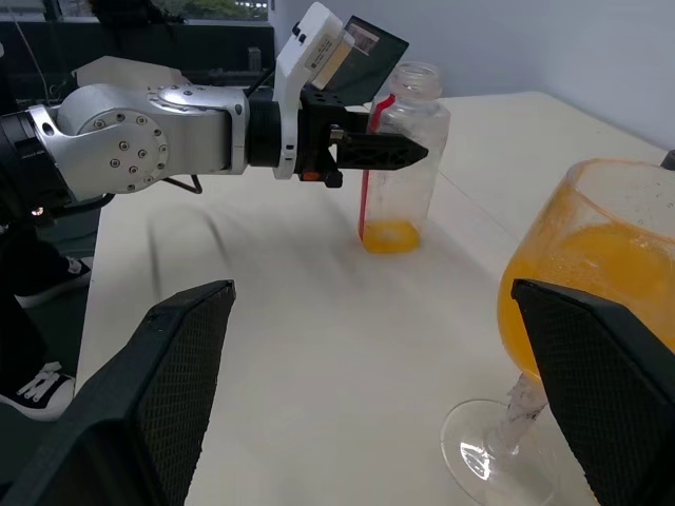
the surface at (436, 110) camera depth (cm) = 31.6
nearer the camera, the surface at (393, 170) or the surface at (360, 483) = surface at (360, 483)
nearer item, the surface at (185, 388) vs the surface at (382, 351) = surface at (185, 388)
